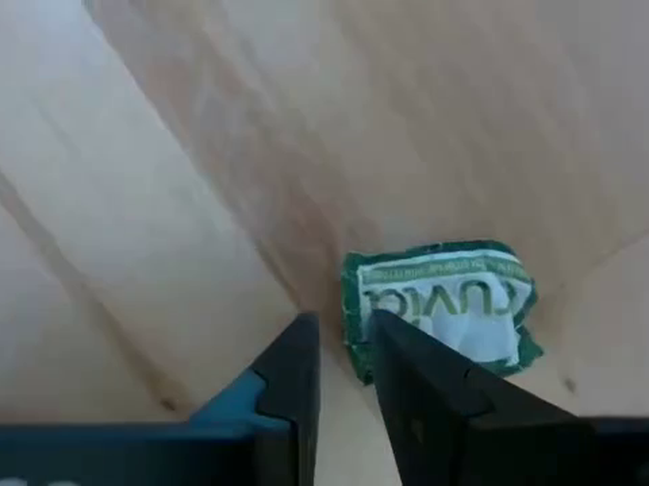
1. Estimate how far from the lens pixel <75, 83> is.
About 10.6 cm
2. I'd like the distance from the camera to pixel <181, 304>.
About 11.4 cm
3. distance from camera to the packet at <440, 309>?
About 10.7 cm
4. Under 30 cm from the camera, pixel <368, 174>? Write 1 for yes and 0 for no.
1
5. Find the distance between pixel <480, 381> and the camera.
About 6.9 cm
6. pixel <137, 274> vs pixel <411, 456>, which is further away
Pixel <137, 274>
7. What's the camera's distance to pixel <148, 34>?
About 10.5 cm
